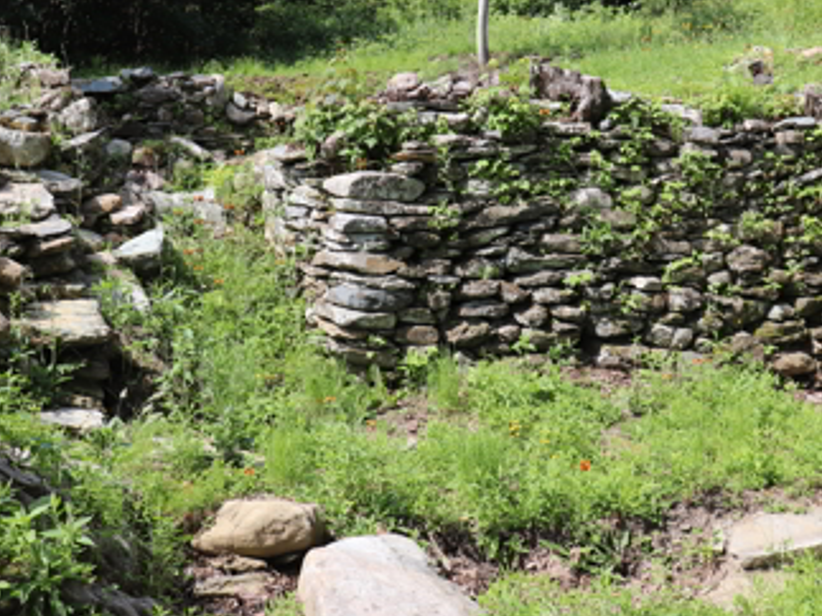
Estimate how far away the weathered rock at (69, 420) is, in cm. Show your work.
Edges: (41, 420), (107, 420)
Physical size ≈ 34.3 cm
Size in pixels = 107 − 41 = 66 px
Focal length ≈ 930 px
Distance from the camera = focal length × physical size / size in pixels = 930 × 34.3 / 66 = 483.3 cm
